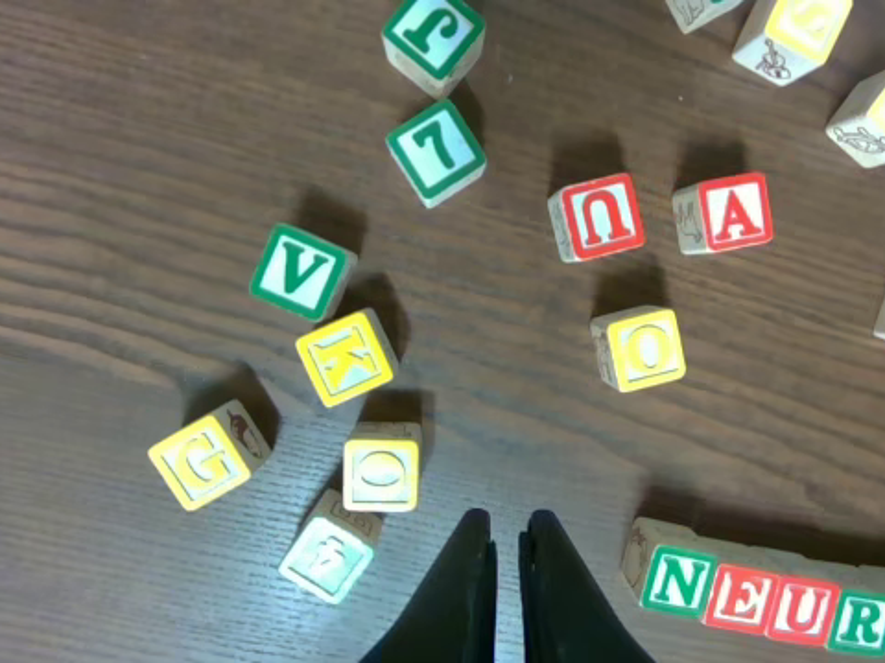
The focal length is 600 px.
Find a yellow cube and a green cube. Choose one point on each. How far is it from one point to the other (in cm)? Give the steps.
Yellow cube: pixel (345, 352), depth: about 23.7 cm
Green cube: pixel (305, 267), depth: about 23.2 cm
Gap in the image plane: about 3.6 cm
Depth gap = 23.7 - 23.2 = 0.5 cm
Straight-line distance = sqrt(gap in the image plane^2 + depth gap^2) = sqrt(3.6^2 + 0.5^2) = 3.6 cm
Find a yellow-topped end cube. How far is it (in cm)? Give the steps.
Pixel: (637, 334)
Edge pixels: (629, 309), (648, 386)
Apparent span = sqrt((648 - 629)^2 + (386 - 309)^2) = 79 px
True span: about 3.3 cm
Distance = focal length * true span / apparent span = 600 * 3.3 / 79 = 25.1 cm
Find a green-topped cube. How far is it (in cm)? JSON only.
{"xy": [432, 34], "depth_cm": 22.9}
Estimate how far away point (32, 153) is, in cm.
24.6
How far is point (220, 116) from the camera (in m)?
0.252
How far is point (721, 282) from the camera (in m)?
0.281
